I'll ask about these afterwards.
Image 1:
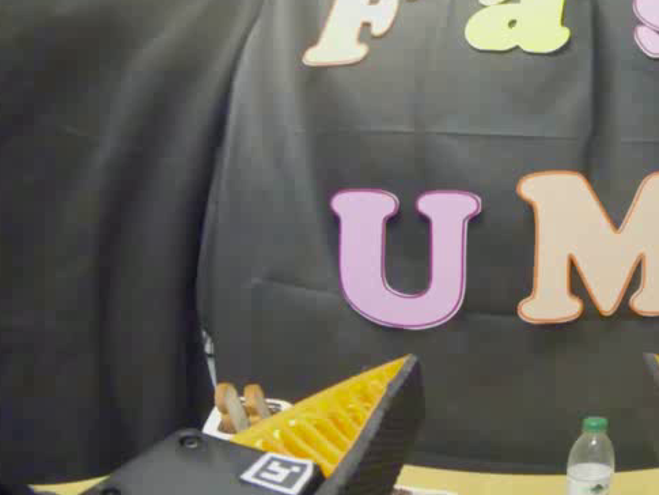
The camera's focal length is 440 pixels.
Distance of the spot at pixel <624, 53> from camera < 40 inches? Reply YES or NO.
YES

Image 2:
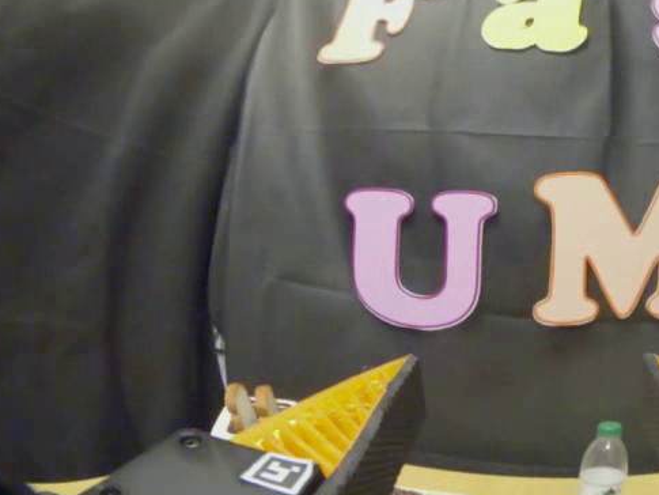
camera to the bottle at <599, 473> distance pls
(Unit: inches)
Approximately 16.3 inches

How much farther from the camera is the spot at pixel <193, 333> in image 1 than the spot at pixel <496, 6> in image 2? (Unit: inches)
8.0 inches

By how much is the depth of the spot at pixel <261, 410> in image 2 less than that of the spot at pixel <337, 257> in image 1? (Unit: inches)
11.7 inches

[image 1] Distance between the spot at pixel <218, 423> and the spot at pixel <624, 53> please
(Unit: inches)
Approximately 41.3 inches

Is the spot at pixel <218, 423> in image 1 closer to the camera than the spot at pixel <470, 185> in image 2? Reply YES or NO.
YES

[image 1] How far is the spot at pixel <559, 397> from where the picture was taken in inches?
Approximately 26.8 inches

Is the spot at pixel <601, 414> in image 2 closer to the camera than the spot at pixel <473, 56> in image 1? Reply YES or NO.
YES

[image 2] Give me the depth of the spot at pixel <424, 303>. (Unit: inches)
Approximately 31.2 inches

